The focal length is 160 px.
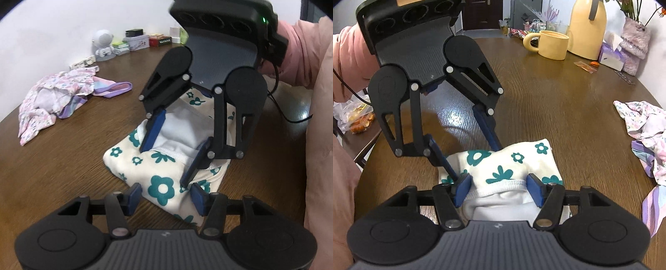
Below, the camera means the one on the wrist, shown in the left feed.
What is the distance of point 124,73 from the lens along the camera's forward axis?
0.390 m

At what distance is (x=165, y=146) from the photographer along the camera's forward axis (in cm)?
18.5

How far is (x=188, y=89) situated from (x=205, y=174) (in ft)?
0.319

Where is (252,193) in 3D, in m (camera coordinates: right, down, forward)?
(0.109, 0.056, 0.169)

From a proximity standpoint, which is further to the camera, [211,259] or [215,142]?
[215,142]

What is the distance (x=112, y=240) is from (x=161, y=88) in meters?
0.162

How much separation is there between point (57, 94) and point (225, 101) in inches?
12.75

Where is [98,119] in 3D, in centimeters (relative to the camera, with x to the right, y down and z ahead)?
(-12.6, -5.7, 26.5)

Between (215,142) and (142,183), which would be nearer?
(215,142)

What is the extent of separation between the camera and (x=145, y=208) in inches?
6.52

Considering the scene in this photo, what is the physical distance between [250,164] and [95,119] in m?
0.274

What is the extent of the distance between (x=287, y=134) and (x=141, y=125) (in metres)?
0.273

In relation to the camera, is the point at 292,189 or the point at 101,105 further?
the point at 101,105

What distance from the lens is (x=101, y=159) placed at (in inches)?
8.21

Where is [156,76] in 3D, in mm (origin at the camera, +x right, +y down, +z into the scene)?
(-12, -88, 172)

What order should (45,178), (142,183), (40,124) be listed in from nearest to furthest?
1. (142,183)
2. (45,178)
3. (40,124)

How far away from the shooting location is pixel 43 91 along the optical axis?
255 millimetres

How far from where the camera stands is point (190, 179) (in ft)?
0.507

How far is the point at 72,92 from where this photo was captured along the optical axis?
26.0cm

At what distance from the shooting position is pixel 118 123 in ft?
0.835

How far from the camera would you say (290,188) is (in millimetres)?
167

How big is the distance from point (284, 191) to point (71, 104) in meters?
0.414

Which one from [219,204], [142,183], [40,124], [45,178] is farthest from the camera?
[40,124]
